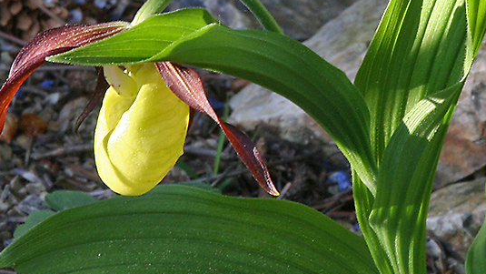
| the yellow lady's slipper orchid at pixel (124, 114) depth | 33.5 cm |
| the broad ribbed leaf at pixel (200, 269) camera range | 33.6 cm |
